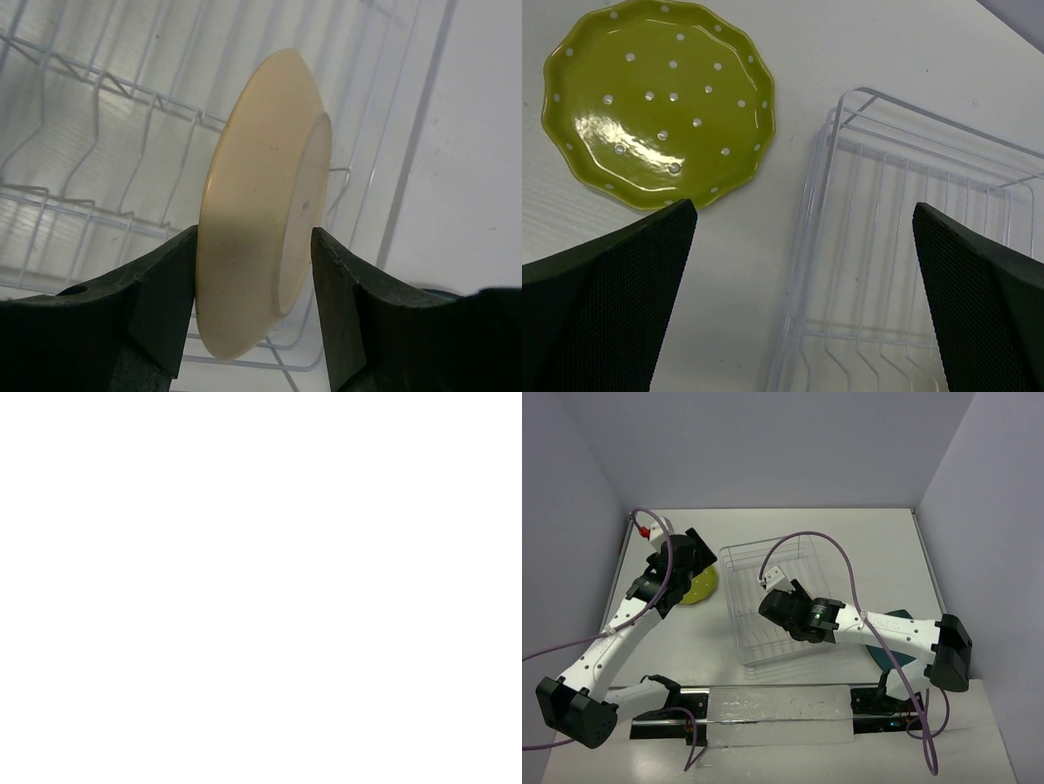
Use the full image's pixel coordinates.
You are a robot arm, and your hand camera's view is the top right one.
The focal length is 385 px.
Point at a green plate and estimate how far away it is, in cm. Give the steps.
Location: (657, 101)
Opposite edges: (543, 103), (774, 103)
Span in the image = 774 − 543 = 231 px
Physical span ≈ 19.3 cm
Distance = focal length × physical span ÷ span in the image = 385 × 19.3 ÷ 231 = 32.2 cm
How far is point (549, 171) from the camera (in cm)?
31.3
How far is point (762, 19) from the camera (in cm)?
40.6
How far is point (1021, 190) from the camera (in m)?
0.52
